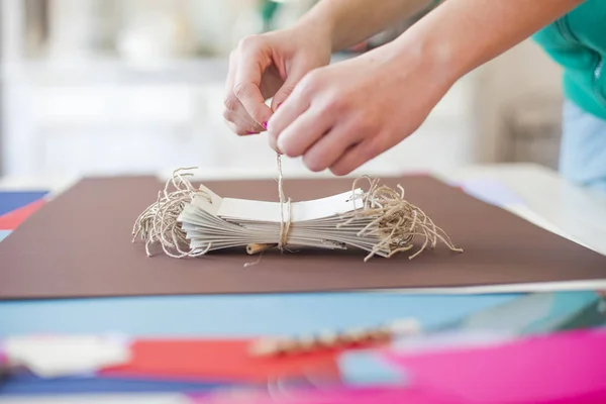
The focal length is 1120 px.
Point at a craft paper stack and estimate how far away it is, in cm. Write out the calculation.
Position in the image: (271, 220)
Opposite edges: (180, 220), (388, 244)
Apparent span = √((388 - 180)² + (244 - 220)²) = 209 px
Actual span ≈ 11.4 cm
Depth = focal length · actual span / apparent span = 1120 · 11.4 / 209 = 61.1 cm
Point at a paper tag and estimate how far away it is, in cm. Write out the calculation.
Position in the image: (296, 208)
Opposite edges: (217, 212), (362, 204)
Apparent span = √((362 - 217)² + (212 - 204)²) = 145 px
Actual span ≈ 8.1 cm
Depth = focal length · actual span / apparent span = 1120 · 8.1 / 145 = 62.6 cm
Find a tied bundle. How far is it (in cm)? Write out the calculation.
Position in the image: (284, 229)
Opposite edges: (138, 220), (447, 235)
Apparent span = √((447 - 138)² + (235 - 220)²) = 309 px
Actual span ≈ 16.9 cm
Depth = focal length · actual span / apparent span = 1120 · 16.9 / 309 = 61.3 cm
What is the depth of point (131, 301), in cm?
53.5
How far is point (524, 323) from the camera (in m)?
0.503
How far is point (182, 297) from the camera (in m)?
0.541
